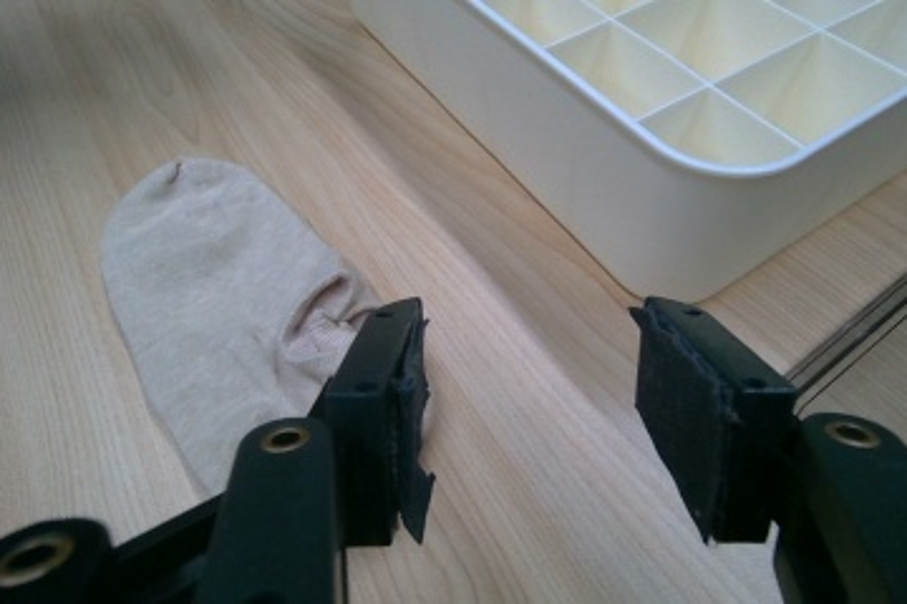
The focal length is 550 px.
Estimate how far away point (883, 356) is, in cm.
19.4
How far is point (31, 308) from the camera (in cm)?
22.2
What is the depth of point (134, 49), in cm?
32.7
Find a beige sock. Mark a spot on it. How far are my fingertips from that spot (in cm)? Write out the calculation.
Where the fingertips would meet: at (528, 333), depth ≈ 11.2 cm
Beige sock: at (240, 298), depth ≈ 21.5 cm
Ahead = object depth - fingertip depth = 21.5 - 11.2 = 10.3 cm
Right of the fingertips ≈ -10.5 cm
Down from the fingertips ≈ -0.8 cm
Total distance = √(ahead² + right² + down²) = √(10.3² + (-10.5)² + (-0.8)²) = 14.7 cm
